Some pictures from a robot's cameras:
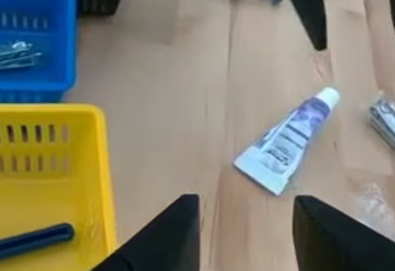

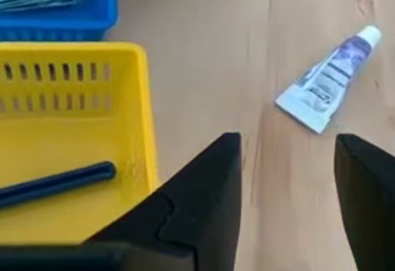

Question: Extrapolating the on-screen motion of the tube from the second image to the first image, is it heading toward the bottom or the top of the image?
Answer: the bottom

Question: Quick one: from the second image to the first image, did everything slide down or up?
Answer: down

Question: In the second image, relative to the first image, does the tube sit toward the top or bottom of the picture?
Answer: top

